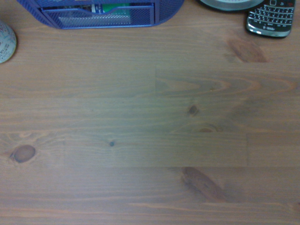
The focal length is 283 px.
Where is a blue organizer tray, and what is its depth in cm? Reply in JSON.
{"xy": [108, 14], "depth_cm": 35.2}
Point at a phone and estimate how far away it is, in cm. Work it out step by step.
Pixel: (273, 18)
Opposite edges: (246, 18), (293, 18)
Apparent span = 293 - 246 = 47 px
True span ≈ 5.9 cm
Depth = focal length * true span / apparent span = 283 * 5.9 / 47 = 35.5 cm
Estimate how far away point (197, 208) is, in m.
0.36
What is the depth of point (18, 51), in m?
0.38
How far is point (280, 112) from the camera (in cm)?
37.2
